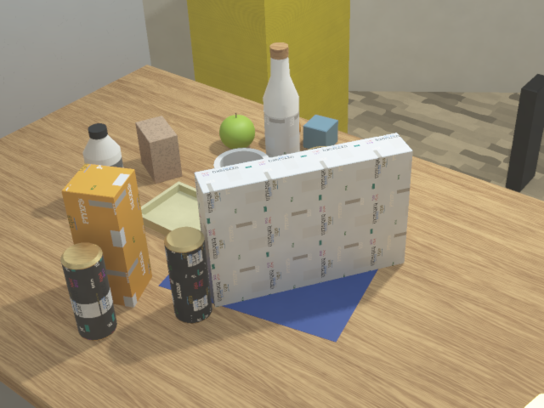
Q1. Looking at this photo, what's the depth of the point at (20, 195)? Report lengths in millimetres.
A1. 1365

Q2. What is the distance between the camera and the cube seen at (320, 132)? Report lengths in millimetres.
A2. 1416

Q3. Which has more distance from the camera: the box seen at (304, 217) or the point at (280, 121)?
A3. point at (280, 121)

Q4. Depth to the can seen at (89, 291), please. Report lengths in millimetres.
A4. 1013

Q5. How far back from the lens is the point at (201, 402)? Report lengths in millimetres.
A5. 974

Q6. 700 mm — is the point at (212, 188) closer than that to the camera? Return a boolean.
A6. false

